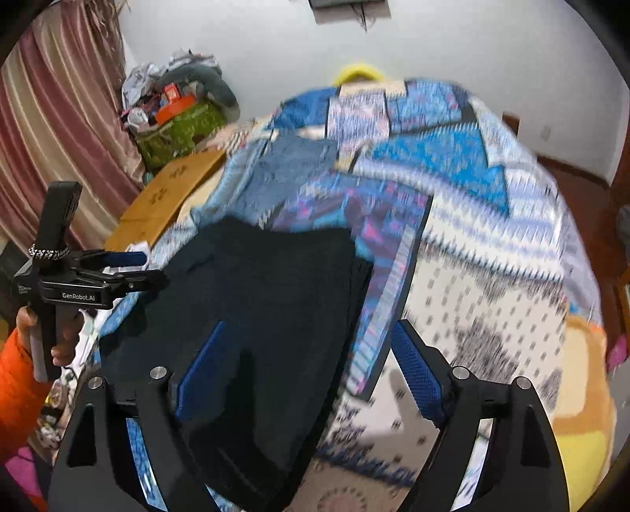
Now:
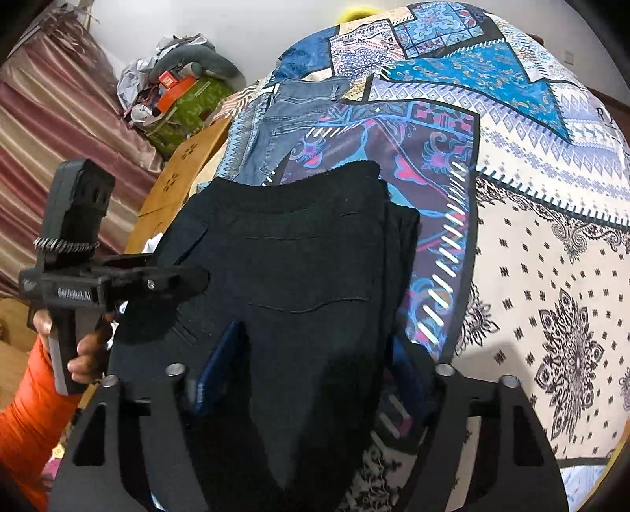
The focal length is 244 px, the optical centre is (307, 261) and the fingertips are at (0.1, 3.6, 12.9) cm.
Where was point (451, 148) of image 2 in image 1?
[406, 219]
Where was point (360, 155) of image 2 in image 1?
[339, 216]
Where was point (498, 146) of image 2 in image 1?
[442, 221]
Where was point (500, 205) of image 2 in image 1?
[434, 262]
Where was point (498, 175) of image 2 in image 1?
[438, 241]
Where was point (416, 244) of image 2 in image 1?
[370, 282]
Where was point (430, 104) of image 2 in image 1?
[398, 184]
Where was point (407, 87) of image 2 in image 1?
[384, 167]
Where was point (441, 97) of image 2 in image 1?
[407, 179]
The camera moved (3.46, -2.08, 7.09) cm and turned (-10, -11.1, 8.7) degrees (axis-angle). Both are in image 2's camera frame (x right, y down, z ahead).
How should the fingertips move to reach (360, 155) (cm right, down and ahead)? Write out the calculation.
In image 1: (339, 216)
Lens distortion: too large to triangulate
Depth by eye ≈ 19.8 cm
Right of the camera ≈ 4.7 cm
Down from the camera ≈ -9.4 cm
Offset = (right, down, depth) - fingertips = (4.7, -9.4, 19.8) - (0.1, 3.6, 12.9) = (4.6, -13.0, 6.9) cm
Between the fingers? no
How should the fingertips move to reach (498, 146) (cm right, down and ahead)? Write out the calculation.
In image 1: (442, 221)
Lens distortion: too large to triangulate
Depth by eye ≈ 15.4 cm
Right of the camera ≈ 17.7 cm
Down from the camera ≈ -10.6 cm
Offset = (right, down, depth) - fingertips = (17.7, -10.6, 15.4) - (0.1, 3.6, 12.9) = (17.6, -14.2, 2.5) cm
Between the fingers? no
